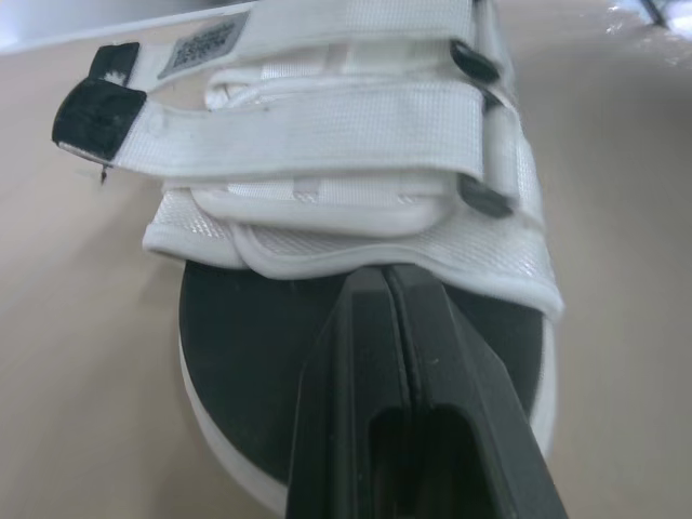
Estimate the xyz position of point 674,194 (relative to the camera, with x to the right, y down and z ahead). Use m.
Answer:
(0.111, -0.021, 0.143)

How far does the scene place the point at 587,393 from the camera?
0.095 metres

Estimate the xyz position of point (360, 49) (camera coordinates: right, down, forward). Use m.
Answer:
(0.004, -0.059, 0.121)

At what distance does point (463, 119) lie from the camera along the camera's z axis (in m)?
0.097

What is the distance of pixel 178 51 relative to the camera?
15.7cm

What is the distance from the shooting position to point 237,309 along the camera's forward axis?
4.27 inches

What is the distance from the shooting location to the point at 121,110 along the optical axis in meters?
0.122

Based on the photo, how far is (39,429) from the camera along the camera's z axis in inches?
4.21

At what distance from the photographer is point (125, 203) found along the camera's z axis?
189mm

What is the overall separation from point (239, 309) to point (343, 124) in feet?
0.175

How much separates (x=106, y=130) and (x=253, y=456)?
9.7 cm

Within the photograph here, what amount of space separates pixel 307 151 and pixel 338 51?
38 millimetres

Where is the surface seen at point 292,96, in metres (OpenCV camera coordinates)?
(-0.015, -0.045, 0.118)

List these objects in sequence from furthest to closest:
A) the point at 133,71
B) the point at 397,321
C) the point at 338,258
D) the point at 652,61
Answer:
the point at 652,61, the point at 133,71, the point at 338,258, the point at 397,321

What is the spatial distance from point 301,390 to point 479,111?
0.075 metres

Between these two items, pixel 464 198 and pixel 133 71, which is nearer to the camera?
pixel 464 198

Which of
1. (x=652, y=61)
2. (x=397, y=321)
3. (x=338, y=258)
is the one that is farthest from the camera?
(x=652, y=61)

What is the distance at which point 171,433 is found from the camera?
100 millimetres

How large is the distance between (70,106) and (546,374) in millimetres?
143

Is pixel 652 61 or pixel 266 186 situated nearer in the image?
pixel 266 186

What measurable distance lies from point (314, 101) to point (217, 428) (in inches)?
3.30

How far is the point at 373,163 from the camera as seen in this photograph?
3.86 inches

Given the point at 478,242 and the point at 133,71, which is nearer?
the point at 478,242
